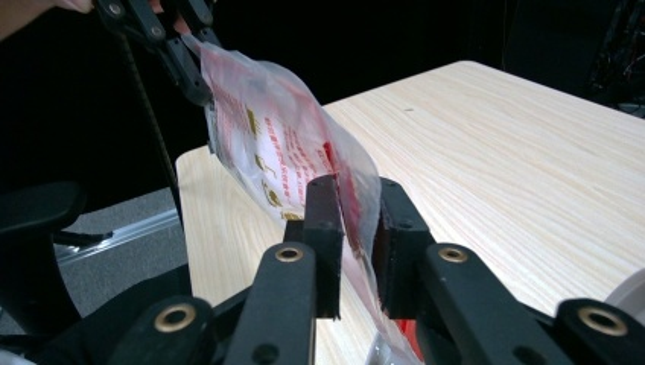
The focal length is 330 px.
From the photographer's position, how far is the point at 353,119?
55.0 centimetres

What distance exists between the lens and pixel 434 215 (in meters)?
0.360

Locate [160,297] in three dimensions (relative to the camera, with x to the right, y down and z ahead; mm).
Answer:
(-201, 144, 410)

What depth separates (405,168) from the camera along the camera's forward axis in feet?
1.414

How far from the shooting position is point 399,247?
0.249 ft

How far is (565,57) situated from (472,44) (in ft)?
1.139

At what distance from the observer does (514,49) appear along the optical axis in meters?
1.347

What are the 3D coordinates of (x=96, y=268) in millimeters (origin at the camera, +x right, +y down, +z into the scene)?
(-818, 313, 1191)

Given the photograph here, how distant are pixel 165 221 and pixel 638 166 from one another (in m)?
1.398

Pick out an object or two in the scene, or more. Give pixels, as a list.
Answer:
- film [289, 152]

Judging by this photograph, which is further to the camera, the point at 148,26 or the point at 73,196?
the point at 73,196

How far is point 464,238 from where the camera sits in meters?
0.330

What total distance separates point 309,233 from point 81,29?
1262mm

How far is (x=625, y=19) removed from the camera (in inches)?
50.97

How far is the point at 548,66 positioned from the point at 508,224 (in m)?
1.326

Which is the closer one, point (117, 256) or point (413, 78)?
point (413, 78)

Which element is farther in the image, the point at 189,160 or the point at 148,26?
the point at 189,160

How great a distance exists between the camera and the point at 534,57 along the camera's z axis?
132.8cm
